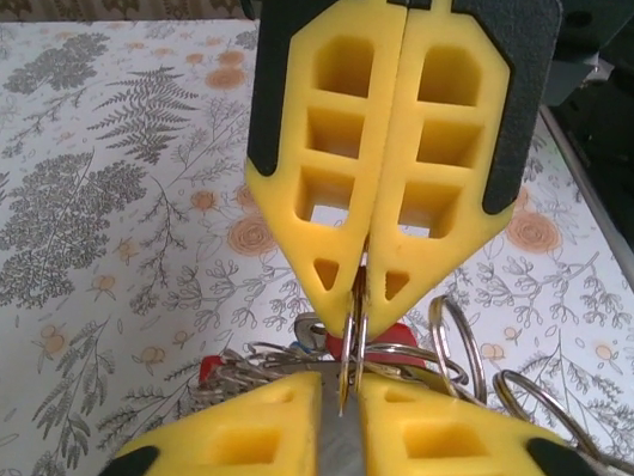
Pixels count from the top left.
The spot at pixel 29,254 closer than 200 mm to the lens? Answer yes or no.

No

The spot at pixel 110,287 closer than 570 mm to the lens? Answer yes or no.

Yes

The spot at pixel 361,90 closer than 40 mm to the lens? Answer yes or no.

No

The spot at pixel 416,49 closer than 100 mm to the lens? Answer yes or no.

Yes

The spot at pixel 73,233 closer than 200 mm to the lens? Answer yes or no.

No

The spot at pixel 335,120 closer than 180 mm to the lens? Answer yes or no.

Yes

